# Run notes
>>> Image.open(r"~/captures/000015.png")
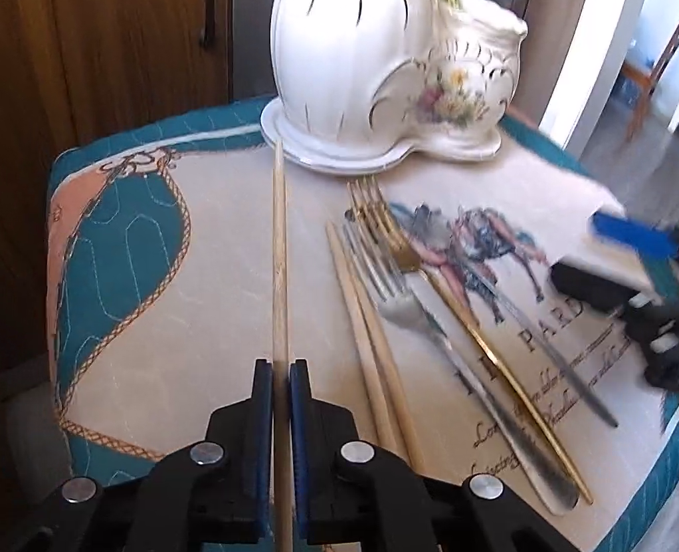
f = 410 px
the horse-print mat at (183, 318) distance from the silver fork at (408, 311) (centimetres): 11.1
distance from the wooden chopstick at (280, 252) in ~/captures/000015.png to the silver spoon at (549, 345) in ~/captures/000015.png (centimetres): 15.9
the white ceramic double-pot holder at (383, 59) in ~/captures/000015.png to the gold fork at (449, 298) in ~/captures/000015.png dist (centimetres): 12.9
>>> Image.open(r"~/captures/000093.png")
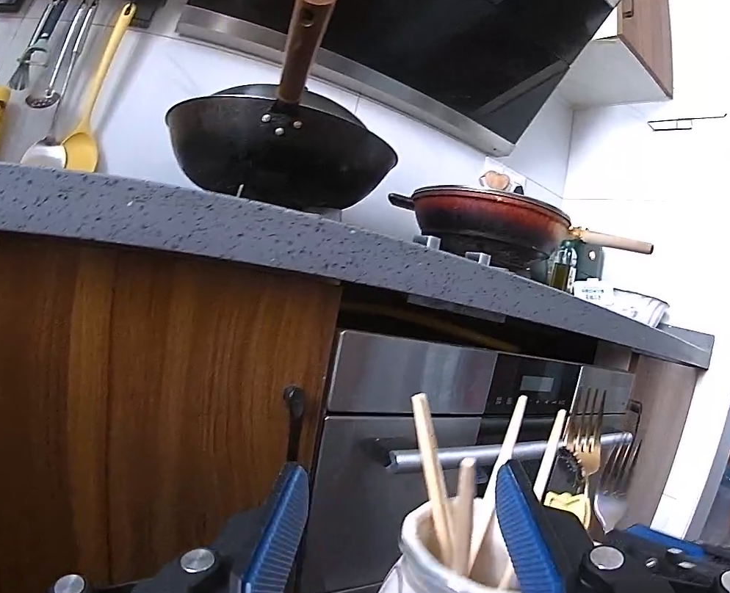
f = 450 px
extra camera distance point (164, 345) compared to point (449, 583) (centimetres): 18.0
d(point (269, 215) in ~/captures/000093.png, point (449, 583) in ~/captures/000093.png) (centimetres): 26.2
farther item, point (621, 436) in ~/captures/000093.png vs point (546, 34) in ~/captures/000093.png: point (546, 34) in ~/captures/000093.png
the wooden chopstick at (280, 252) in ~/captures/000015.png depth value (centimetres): 16.0
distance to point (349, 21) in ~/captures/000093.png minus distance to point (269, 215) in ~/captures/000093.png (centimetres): 52.9
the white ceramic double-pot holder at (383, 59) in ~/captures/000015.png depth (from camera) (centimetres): 18.6
